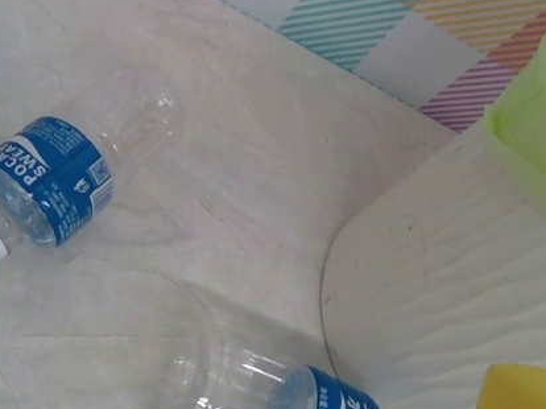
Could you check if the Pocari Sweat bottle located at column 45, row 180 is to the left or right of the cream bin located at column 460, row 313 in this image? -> left
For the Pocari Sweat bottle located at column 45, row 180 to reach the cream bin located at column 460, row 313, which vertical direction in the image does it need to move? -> down
